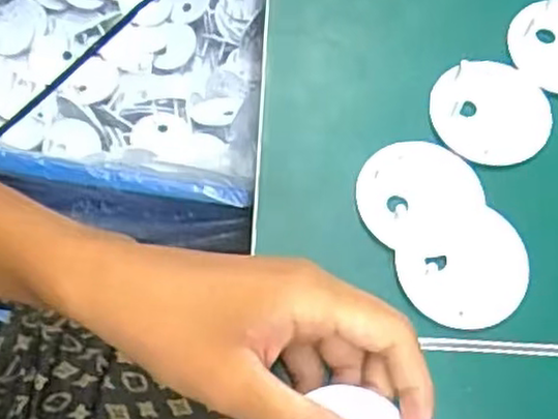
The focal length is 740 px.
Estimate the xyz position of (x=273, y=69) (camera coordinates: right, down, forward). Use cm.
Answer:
(-0.3, -7.9, 41.9)

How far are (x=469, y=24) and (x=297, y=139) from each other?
11.9 cm

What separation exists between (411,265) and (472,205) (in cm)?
4.2

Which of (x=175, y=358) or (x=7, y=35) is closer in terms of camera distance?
(x=175, y=358)

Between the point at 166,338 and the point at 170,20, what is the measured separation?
0.639 metres

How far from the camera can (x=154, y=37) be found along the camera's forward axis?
860mm

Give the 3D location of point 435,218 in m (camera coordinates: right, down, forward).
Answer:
(0.078, 0.005, 0.371)

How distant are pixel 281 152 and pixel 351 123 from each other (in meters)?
0.041

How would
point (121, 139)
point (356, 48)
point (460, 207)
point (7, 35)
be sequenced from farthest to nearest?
1. point (7, 35)
2. point (121, 139)
3. point (356, 48)
4. point (460, 207)

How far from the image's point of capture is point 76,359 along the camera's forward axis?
48.1 centimetres

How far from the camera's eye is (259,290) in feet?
0.964

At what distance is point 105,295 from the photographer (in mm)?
301

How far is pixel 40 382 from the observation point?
465mm

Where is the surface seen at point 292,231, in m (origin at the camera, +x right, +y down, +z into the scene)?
(0.007, 0.011, 0.386)

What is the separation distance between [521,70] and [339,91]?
100 millimetres

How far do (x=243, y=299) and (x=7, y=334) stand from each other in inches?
9.63

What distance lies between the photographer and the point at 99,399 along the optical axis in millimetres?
462

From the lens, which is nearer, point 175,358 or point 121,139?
point 175,358

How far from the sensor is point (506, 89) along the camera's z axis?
403mm

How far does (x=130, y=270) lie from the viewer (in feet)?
0.999

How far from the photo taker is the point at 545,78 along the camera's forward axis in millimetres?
407

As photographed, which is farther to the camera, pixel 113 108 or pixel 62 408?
pixel 113 108

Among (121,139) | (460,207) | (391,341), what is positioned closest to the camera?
(391,341)
